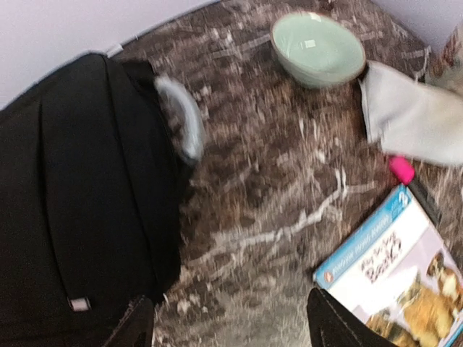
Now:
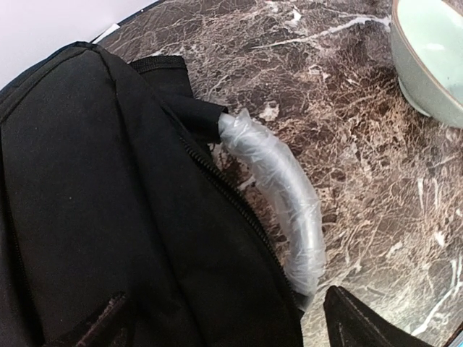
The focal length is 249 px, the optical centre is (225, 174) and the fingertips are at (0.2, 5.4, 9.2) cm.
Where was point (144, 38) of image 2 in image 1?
[138, 55]
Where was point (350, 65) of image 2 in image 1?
[257, 61]
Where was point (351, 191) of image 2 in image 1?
[250, 125]
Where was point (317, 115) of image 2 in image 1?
[233, 89]
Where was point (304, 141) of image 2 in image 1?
[224, 102]
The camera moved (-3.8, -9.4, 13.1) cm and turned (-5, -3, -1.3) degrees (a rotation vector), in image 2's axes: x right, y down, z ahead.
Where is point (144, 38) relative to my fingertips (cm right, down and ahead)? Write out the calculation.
In image 1: (138, 55)
Lens distortion: too large to triangulate
Depth by eye ≈ 19.8 cm
Right of the camera ≈ -7.5 cm
Down from the camera ≈ -12.6 cm
Offset = (right, down, depth) - fingertips = (-7.5, -12.6, 19.8) - (0.2, 5.4, 9.2) = (-7.7, -18.0, 10.6) cm
Between the fingers? no
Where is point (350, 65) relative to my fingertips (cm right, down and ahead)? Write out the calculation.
In image 1: (257, 61)
Lens distortion: too large to triangulate
Depth by eye ≈ 17.3 cm
Right of the camera ≈ 10.3 cm
Down from the camera ≈ -9.0 cm
Offset = (right, down, depth) - fingertips = (10.3, -9.0, 17.3) - (0.2, 5.4, 9.2) = (10.1, -14.4, 8.1) cm
Between the fingers? no
